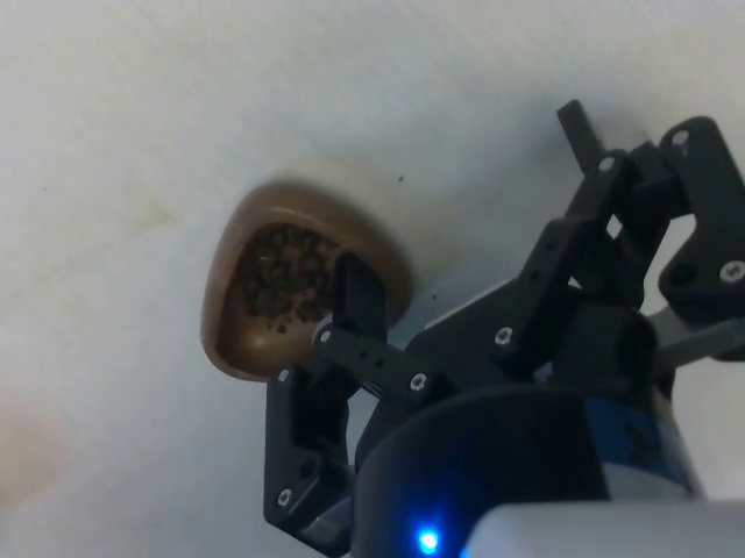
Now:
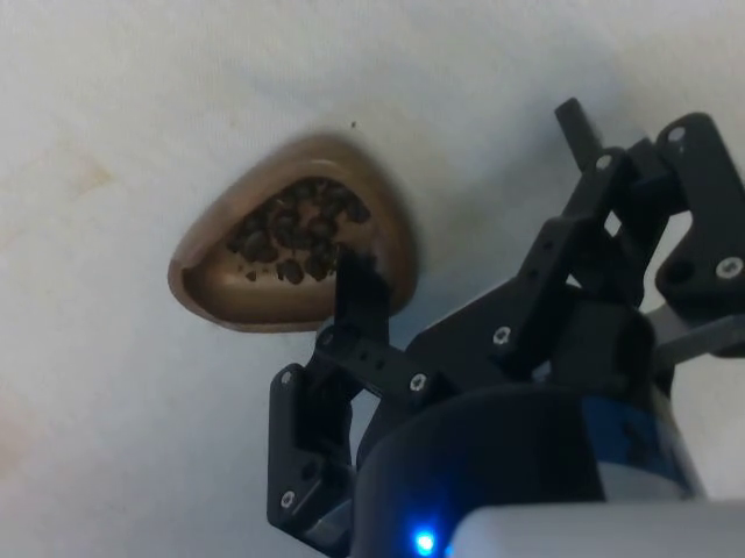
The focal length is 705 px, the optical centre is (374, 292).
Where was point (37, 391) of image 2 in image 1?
[81, 409]
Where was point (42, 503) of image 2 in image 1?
[75, 516]
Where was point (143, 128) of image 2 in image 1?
[205, 174]
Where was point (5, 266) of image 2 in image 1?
[62, 294]
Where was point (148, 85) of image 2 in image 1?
[213, 136]
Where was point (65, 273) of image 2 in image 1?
[119, 302]
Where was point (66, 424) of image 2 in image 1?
[106, 442]
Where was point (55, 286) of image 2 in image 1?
[108, 314]
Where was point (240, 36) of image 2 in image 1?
[302, 97]
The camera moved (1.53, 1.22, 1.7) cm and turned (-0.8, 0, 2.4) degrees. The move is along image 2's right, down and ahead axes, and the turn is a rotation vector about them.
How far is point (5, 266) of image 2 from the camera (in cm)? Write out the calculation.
In image 1: (62, 294)
Lens distortion: small
With the camera's turn undone = (62, 294) rotated by (0.8, 0, -2.4) degrees = (62, 297)
Disparity in x = 62 - 5 = 57 px
Pixels from centre = 62 - 374 = -312 px
Depth = (focal length · move right - pixels from centre · move ahead) / disparity = (705 · 1.53 - (-312) · 1.7) / 57 = (1078.65 - (-530.4)) / 57 = 1609.05 / 57 = 28.2 cm
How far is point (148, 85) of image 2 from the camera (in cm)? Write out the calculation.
In image 1: (213, 136)
Lens distortion: small
With the camera's turn undone = (213, 136) rotated by (0.8, 0, -2.4) degrees = (206, 133)
Disparity in x = 206 - 148 = 58 px
Pixels from centre = 206 - 374 = -168 px
Depth = (focal length · move right - pixels from centre · move ahead) / disparity = (705 · 1.53 - (-168) · 1.7) / 58 = (1078.65 - (-285.6)) / 58 = 1364.25 / 58 = 23.5 cm
